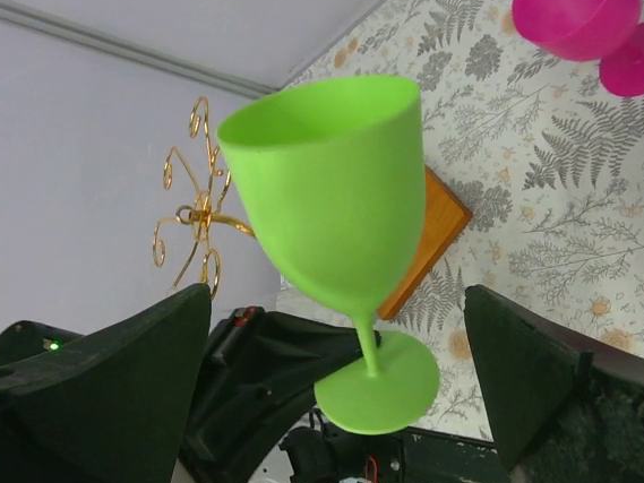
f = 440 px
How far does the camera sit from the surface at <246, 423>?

9.9 inches

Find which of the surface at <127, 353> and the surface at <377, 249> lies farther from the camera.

the surface at <377, 249>

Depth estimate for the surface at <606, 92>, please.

17.9 inches

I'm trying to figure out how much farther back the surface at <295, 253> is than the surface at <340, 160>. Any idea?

1.1 inches

